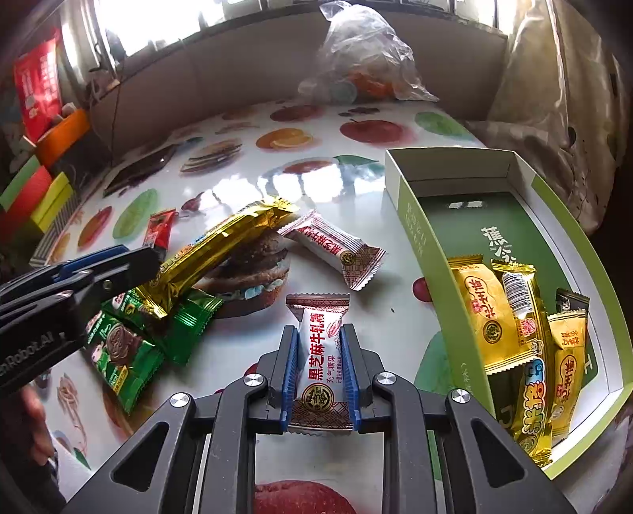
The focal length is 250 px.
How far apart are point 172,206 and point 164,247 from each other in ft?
0.238

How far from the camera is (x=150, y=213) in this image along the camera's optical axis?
24.1 cm

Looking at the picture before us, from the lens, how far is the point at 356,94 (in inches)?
13.76

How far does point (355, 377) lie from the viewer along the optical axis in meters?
0.078

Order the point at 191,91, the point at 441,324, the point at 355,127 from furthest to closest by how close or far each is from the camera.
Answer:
the point at 191,91 → the point at 355,127 → the point at 441,324

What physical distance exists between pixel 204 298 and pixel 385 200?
0.158 m

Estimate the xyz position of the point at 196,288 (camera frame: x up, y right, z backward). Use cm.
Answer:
(-2.3, -8.9, -16.4)

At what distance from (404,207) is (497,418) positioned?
0.148 metres

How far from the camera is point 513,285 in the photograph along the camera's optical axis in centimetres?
11.0

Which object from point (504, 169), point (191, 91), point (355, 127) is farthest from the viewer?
point (191, 91)

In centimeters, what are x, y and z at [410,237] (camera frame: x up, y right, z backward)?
(1.4, 6.5, -16.2)

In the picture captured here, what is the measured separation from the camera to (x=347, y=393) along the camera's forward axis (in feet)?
0.266

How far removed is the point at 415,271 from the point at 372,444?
0.108 meters

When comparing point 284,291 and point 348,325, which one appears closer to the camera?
point 348,325

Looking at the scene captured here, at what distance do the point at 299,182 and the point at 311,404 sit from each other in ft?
0.622

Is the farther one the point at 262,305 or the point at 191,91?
the point at 191,91

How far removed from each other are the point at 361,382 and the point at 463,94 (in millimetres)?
657

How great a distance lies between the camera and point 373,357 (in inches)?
3.61

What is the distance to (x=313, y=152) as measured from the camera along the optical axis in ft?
0.853

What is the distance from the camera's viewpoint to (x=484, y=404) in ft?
0.232

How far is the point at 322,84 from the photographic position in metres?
0.349

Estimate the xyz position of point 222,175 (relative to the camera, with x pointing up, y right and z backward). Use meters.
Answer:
(0.095, -0.108, -0.257)

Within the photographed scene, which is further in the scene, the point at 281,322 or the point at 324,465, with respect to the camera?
the point at 281,322
